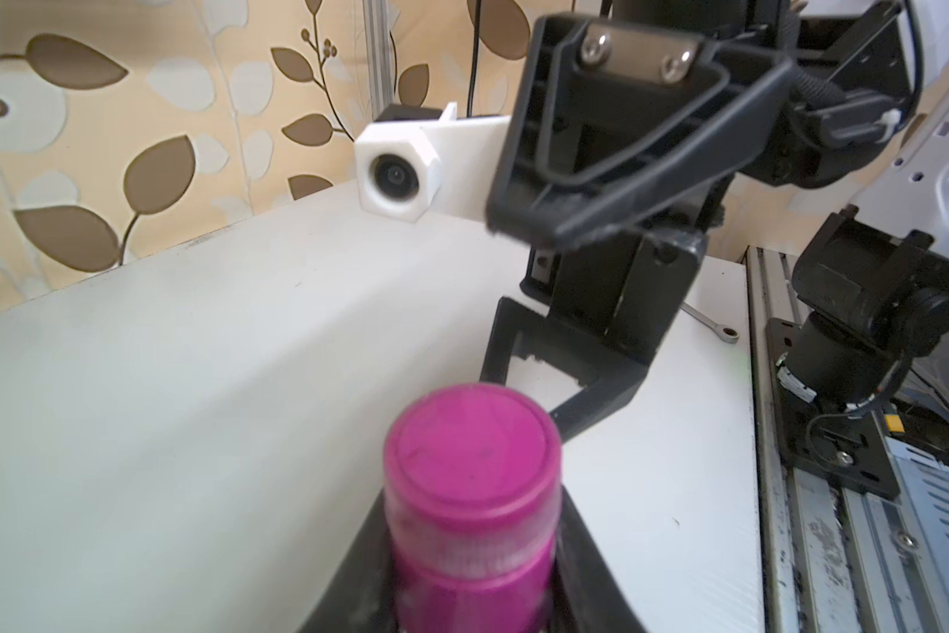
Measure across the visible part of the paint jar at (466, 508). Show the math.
Actual size ≈ 3.2 cm
Edges: (384, 508), (561, 508)
Size in pixels = 561 − 384 = 177 px
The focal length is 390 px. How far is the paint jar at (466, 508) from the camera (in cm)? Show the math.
Depth = focal length × actual size ÷ size in pixels = 390 × 3.2 ÷ 177 = 7.1 cm
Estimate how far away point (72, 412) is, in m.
0.315
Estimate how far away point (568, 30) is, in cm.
10.7
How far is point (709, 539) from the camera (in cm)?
25.4
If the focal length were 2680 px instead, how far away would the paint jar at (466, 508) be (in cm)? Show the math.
Depth = focal length × actual size ÷ size in pixels = 2680 × 3.2 ÷ 177 = 48.5 cm
